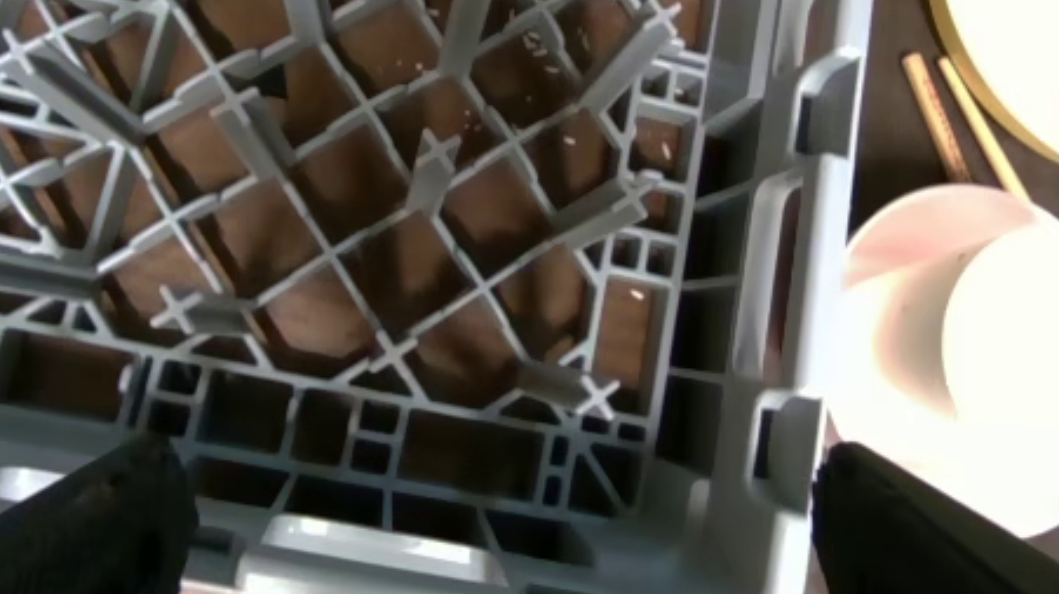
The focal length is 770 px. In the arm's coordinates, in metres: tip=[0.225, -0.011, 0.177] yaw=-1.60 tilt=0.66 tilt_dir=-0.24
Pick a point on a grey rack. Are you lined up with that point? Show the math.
Grey rack: at (334, 257)
Going straight down, the gripper lands at: (414, 397)
Error right in the image: about -0.029 m
Error up in the image: about 0.047 m
Image right, in the arm's axes = (cos(yaw), sin(yaw)) = (cos(-1.60), sin(-1.60)) = (-0.029, -1.000)
Image up, in the arm's axes = (-sin(yaw), cos(yaw)) = (1.000, -0.029)
Move = error right * image right + error up * image up = -0.029 * (-0.029, -1.000) + 0.047 * (1.000, -0.029) = (0.048, 0.028) m
New position = tip + move = (0.225, -0.011) + (0.048, 0.028) = (0.273, 0.017) m
Distance to move = sqrt(0.048^2 + 0.028^2) = 0.056 m
Lined up (within 0.02 m)? 0.056 >= 0.02, so no
